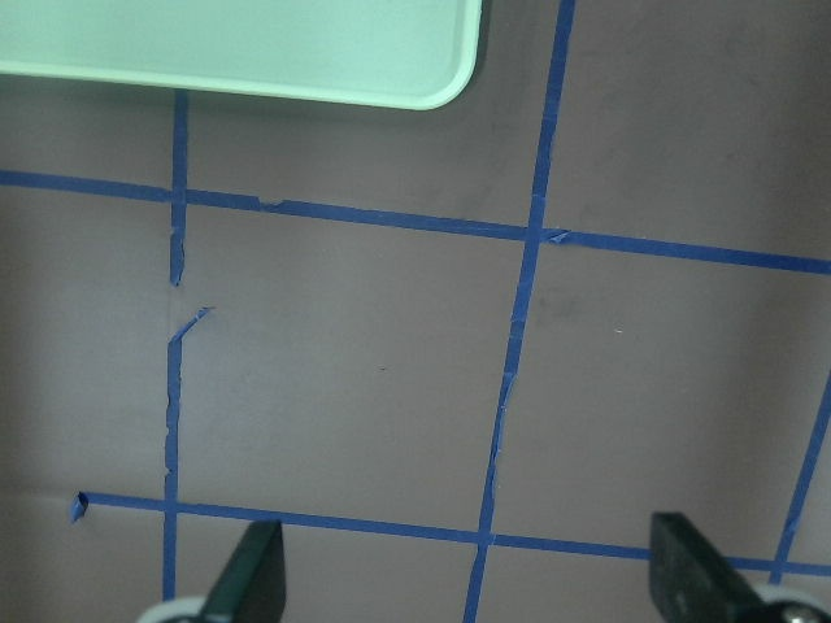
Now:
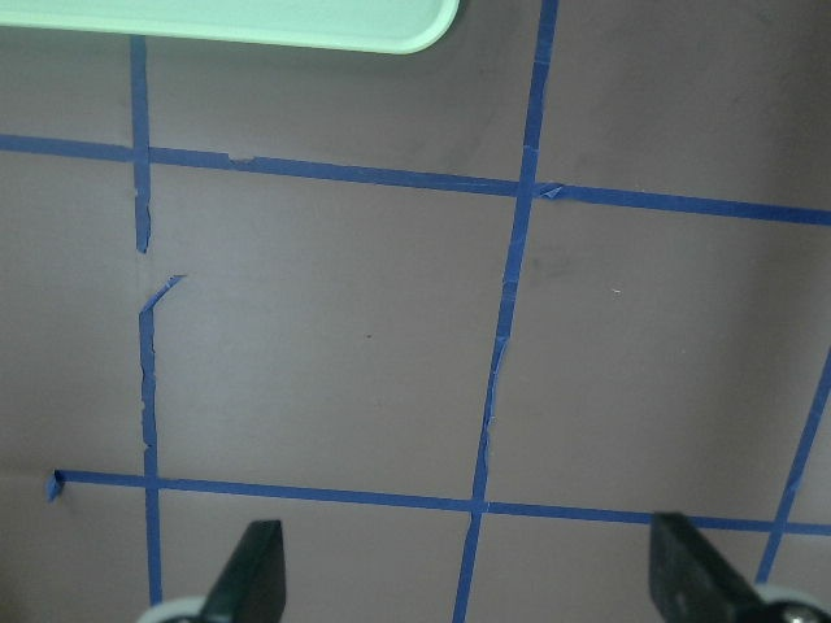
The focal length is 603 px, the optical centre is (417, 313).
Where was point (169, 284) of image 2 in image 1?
[198, 316]
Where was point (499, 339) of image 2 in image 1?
[507, 375]
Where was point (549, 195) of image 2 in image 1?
[556, 240]
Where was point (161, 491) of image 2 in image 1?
[179, 515]
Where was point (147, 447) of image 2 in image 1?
[168, 471]
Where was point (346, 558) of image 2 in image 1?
[354, 587]
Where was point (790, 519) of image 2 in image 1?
[789, 559]
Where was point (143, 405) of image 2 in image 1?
[167, 431]
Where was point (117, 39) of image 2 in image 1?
[162, 92]
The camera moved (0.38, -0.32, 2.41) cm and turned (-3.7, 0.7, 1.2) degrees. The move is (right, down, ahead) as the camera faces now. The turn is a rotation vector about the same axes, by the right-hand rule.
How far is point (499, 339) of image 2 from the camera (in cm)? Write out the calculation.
In image 1: (507, 375)
Lens distortion: small
With the camera's turn undone = (507, 375) rotated by (3.7, -0.7, -1.2) degrees = (500, 334)
Shift in y = 334 - 339 = -5 px, too small to triangulate
Depth ≈ 41.6 cm
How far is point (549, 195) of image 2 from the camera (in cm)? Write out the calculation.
In image 1: (556, 240)
Lens distortion: small
With the camera's turn undone = (556, 240) rotated by (3.7, -0.7, -1.2) degrees = (548, 198)
Shift in y = 198 - 195 = 3 px, too small to triangulate
Depth ≈ 38.7 cm
